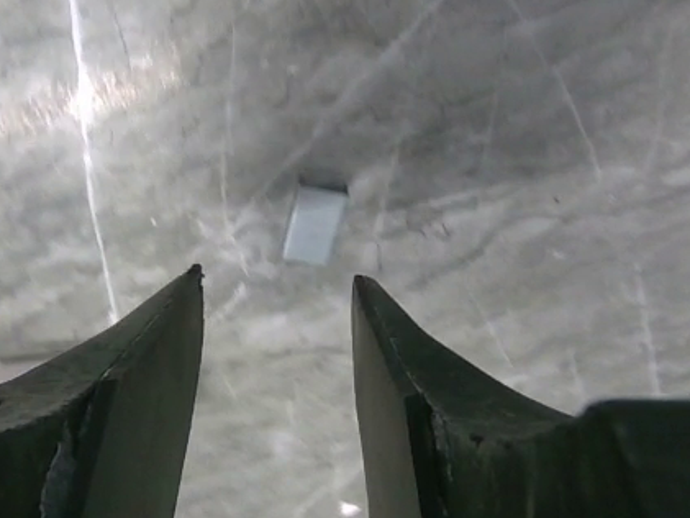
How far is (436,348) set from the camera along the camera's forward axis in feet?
0.33

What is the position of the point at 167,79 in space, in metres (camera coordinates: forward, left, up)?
(0.142, 0.040, 0.041)

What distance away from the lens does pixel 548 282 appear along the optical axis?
0.19 meters

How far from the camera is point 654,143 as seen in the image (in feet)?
0.53

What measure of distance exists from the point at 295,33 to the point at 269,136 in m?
0.03

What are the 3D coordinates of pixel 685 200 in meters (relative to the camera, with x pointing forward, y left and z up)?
(0.172, -0.088, 0.015)

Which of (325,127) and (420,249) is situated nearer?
(325,127)

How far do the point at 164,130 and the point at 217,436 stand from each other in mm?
120

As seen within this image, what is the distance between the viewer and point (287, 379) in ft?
0.69

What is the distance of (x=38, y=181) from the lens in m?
0.16

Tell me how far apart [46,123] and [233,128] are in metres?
0.04

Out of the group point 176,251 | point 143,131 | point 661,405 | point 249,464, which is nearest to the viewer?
point 661,405

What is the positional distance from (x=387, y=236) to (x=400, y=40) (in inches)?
2.15

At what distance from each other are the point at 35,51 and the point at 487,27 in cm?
10.0

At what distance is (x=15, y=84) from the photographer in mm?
141

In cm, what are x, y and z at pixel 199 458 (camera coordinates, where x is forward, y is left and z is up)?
(23.5, 5.3, -7.1)

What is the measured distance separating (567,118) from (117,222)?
116 millimetres

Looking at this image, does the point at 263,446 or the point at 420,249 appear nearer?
the point at 420,249

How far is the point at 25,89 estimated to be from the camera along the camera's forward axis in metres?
0.14

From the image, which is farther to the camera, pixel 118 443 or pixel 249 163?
pixel 249 163

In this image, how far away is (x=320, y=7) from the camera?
0.13 metres

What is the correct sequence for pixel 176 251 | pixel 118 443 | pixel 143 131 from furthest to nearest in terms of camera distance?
pixel 176 251 → pixel 143 131 → pixel 118 443

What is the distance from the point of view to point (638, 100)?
0.501ft
